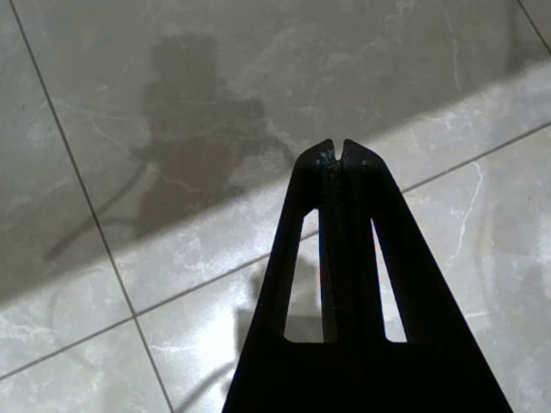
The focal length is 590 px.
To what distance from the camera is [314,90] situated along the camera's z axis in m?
0.755

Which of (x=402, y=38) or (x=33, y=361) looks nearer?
(x=33, y=361)

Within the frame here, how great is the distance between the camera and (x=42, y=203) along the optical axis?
0.721 meters

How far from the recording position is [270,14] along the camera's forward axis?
0.781 metres

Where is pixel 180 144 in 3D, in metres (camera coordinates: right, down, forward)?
(-0.118, -0.077, 0.738)

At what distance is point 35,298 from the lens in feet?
2.281

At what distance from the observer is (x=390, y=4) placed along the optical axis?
78.4 cm

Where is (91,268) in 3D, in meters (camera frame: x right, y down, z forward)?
(-0.217, 0.073, 0.703)

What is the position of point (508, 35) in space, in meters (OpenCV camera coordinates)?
(0.307, -0.225, 0.771)

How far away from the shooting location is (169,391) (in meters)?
0.670

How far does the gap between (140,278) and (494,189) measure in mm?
440

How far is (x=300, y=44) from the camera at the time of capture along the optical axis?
771 millimetres

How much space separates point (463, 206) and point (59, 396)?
0.517 m

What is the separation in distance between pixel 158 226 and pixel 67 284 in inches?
4.85

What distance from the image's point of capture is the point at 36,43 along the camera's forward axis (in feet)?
2.533

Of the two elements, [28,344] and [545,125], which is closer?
[28,344]

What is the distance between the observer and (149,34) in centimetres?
77.4

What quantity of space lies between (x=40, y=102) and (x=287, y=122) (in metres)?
0.313

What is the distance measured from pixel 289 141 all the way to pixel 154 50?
0.217 meters

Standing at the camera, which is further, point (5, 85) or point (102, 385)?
point (5, 85)

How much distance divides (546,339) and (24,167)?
654 mm
